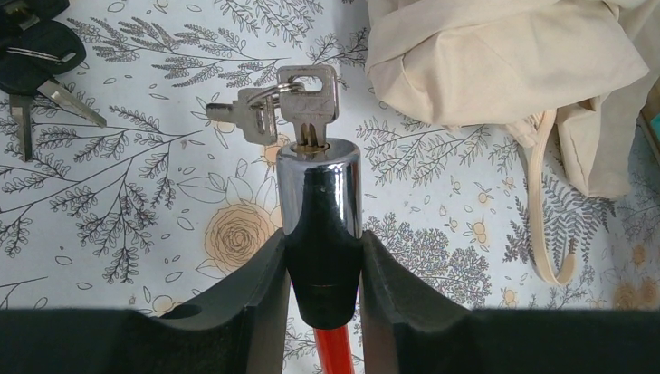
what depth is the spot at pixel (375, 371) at 85mm
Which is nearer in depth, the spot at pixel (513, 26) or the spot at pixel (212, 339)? the spot at pixel (212, 339)
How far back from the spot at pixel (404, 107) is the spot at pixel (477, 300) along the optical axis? 62mm
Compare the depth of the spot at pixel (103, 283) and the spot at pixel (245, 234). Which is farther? the spot at pixel (245, 234)
